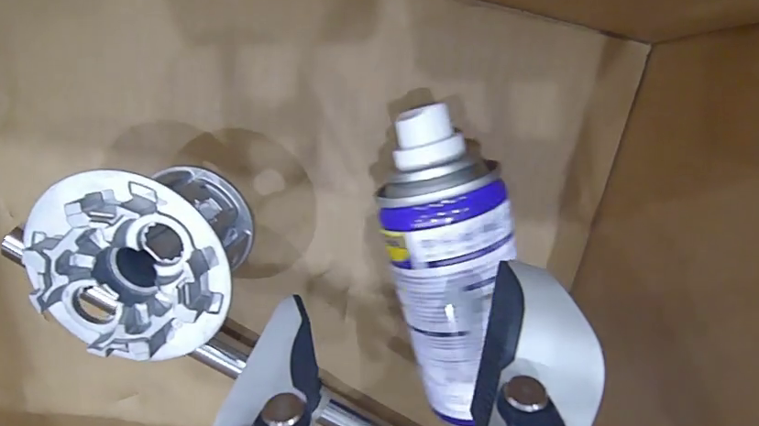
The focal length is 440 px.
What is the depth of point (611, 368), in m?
0.166
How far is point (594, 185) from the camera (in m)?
0.177
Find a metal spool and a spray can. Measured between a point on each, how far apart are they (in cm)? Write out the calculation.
Metal spool: pixel (124, 265), depth ≈ 13.3 cm
Spray can: pixel (443, 225), depth ≈ 14.1 cm
Difference in the image plane ≈ 9.8 cm
Depth difference = 14.1 − 13.3 = 0.8 cm
Straight-line distance = √(difference in the image plane² + depth difference²) = √(9.8² + 0.8²) = 9.8 cm
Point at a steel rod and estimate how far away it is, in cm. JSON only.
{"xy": [374, 425], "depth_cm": 20.9}
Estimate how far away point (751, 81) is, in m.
0.116
